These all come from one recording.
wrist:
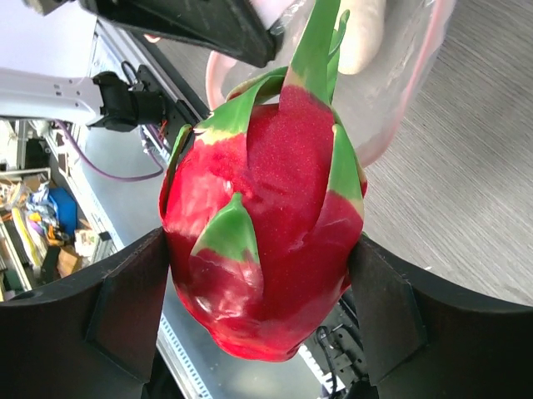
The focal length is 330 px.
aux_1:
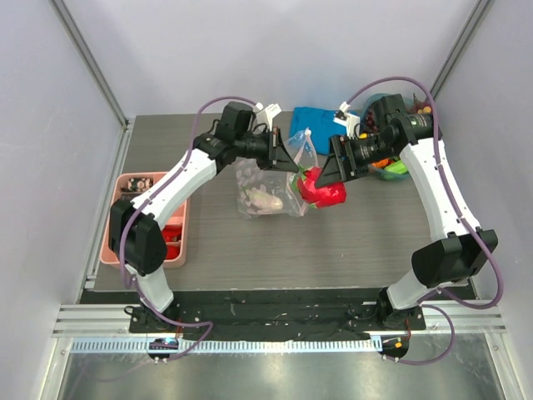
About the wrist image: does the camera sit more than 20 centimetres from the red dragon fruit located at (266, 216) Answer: no
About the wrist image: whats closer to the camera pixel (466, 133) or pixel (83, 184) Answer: pixel (466, 133)
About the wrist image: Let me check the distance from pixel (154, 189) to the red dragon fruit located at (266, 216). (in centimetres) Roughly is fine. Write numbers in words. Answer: sixty-six centimetres
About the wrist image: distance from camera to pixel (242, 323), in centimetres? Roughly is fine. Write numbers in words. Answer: twelve centimetres
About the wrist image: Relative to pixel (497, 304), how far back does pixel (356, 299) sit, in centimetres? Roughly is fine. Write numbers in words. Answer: six centimetres
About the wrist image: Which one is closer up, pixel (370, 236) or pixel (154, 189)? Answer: pixel (370, 236)
